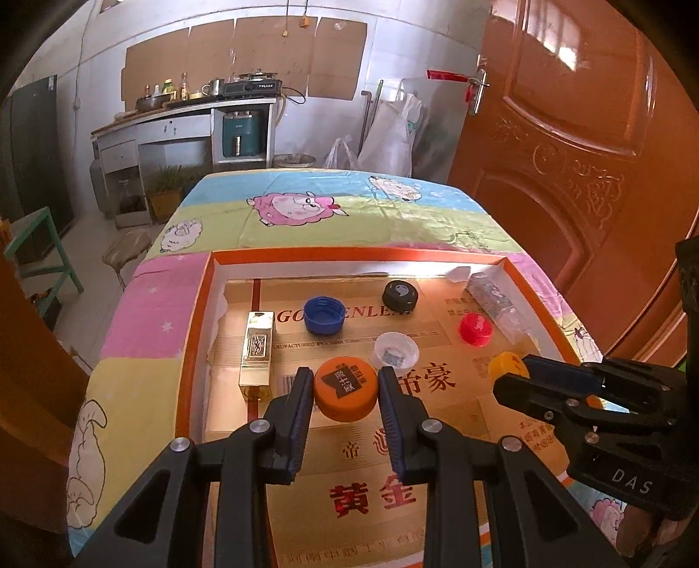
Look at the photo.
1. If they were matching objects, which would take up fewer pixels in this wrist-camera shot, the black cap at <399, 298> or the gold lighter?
the black cap
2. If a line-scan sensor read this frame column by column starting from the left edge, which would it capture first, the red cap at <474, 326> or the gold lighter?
the gold lighter
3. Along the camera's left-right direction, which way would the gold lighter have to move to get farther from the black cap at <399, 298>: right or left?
left
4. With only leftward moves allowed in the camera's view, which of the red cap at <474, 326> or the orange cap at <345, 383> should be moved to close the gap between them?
the red cap
